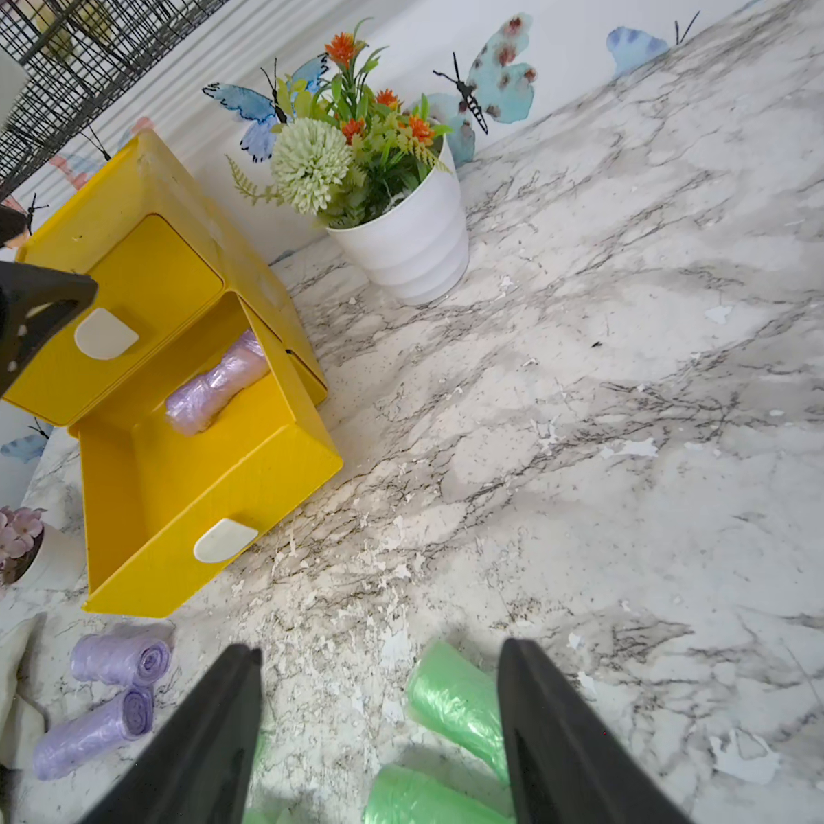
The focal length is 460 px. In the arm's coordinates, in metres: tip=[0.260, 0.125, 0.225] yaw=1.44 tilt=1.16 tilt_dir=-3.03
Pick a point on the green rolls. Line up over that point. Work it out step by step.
Green rolls: at (460, 703)
Spot straight below the gripper: (571, 737)
Gap right in the picture ≈ -0.049 m
Gap up in the picture ≈ 0.015 m
Picture right, in the arm's axes = (cos(yaw), sin(yaw)) = (cos(1.44), sin(1.44)) = (0.130, 0.991)
Picture up, in the arm's axes = (-sin(yaw), cos(yaw)) = (-0.991, 0.130)
Move = gap right × picture right + gap up × picture up = -0.049 × (0.130, 0.991) + 0.015 × (-0.991, 0.130) = (-0.021, -0.047) m
Target = tip + move = (0.260, 0.125) + (-0.021, -0.047) = (0.239, 0.078) m
Length of the move = √((-0.021)² + (-0.047)²) = 0.051 m
Lined up already (within 0.02 m)? 0.051 ≥ 0.02, so no
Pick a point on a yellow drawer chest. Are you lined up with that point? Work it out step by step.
Yellow drawer chest: at (147, 185)
Spot straight below the gripper: (571, 737)
Gap right in the picture ≈ -0.185 m
Gap up in the picture ≈ 0.315 m
Picture right, in the arm's axes = (cos(yaw), sin(yaw)) = (cos(1.44), sin(1.44)) = (0.130, 0.991)
Picture up, in the arm's axes = (-sin(yaw), cos(yaw)) = (-0.991, 0.130)
Move = gap right × picture right + gap up × picture up = -0.185 × (0.130, 0.991) + 0.315 × (-0.991, 0.130) = (-0.336, -0.142) m
Target = tip + move = (0.260, 0.125) + (-0.336, -0.142) = (-0.076, -0.017) m
Length of the move = √((-0.336)² + (-0.142)²) = 0.365 m
Lined up (within 0.02 m)? 0.365 ≥ 0.02, so no
